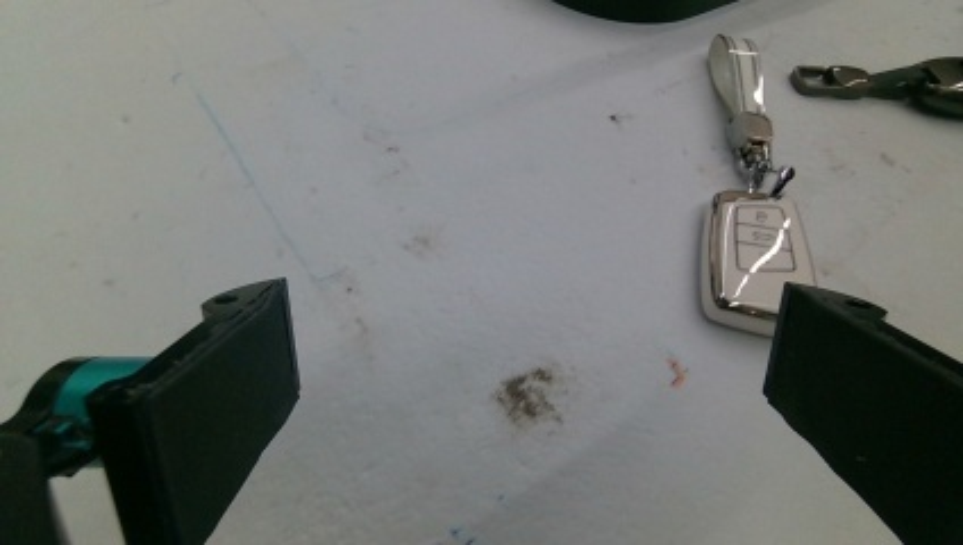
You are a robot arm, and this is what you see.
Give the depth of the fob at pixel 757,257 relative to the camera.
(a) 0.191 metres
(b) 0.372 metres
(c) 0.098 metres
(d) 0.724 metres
(a)
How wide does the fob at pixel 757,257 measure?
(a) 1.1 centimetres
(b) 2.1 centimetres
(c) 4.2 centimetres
(c)
